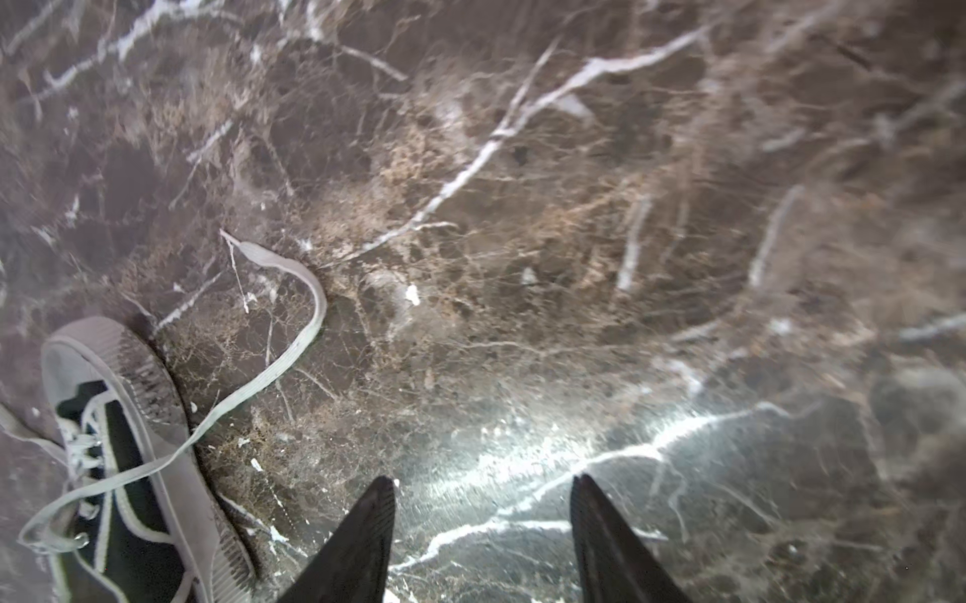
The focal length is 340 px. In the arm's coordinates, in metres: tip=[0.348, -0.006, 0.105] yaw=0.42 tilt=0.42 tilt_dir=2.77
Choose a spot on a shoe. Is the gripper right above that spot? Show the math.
Shoe: at (131, 470)
Spot straight below the gripper: (530, 371)
Gap right in the picture ≈ -0.263 m
Gap up in the picture ≈ -0.080 m
Picture right, in the arm's axes = (cos(yaw), sin(yaw)) = (cos(0.42), sin(0.42)) = (0.913, 0.408)
Picture up, in the arm's axes = (-sin(yaw), cos(yaw)) = (-0.408, 0.913)
Move = gap right * picture right + gap up * picture up = -0.263 * (0.913, 0.408) + (-0.080) * (-0.408, 0.913) = (-0.207, -0.180) m
Goal = tip + move = (0.348, -0.006) + (-0.207, -0.180) = (0.141, -0.186) m
Length of the move = sqrt((-0.207)^2 + (-0.180)^2) = 0.274 m
Lined up (within 0.02 m)? 0.274 >= 0.02, so no
